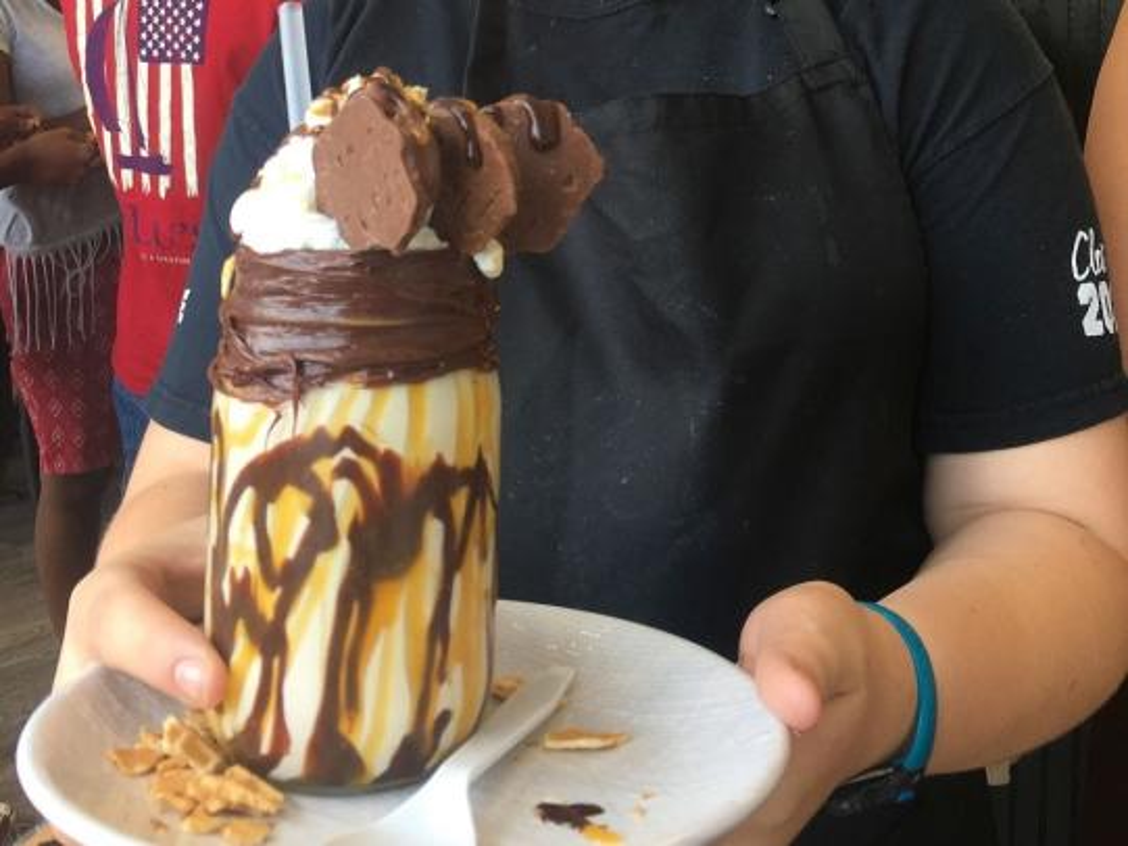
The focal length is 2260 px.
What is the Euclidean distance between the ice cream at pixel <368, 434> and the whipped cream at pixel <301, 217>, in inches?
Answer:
2.6 inches.
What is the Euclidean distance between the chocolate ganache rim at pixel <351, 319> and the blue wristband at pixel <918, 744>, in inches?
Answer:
10.1 inches.
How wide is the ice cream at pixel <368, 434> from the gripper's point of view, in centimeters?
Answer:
8.1 centimeters.
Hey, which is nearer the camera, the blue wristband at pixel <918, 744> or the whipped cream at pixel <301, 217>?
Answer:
The whipped cream.
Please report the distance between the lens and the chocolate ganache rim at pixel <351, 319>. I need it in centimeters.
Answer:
64.9 centimeters.
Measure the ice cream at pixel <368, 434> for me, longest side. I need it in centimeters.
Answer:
20.5 centimeters.
